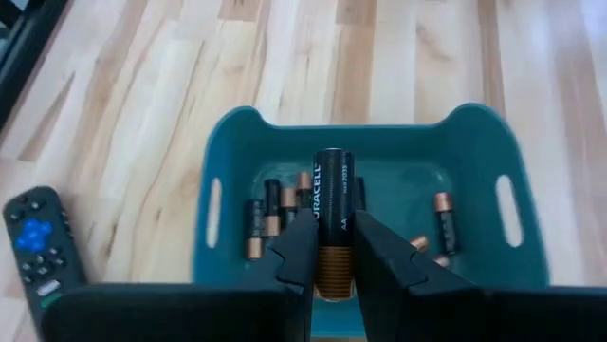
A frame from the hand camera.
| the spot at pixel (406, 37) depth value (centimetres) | 32 |
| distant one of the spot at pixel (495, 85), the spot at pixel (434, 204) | spot at pixel (495, 85) |
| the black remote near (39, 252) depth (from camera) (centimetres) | 24 |
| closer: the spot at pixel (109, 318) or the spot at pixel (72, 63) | spot at pixel (109, 318) |
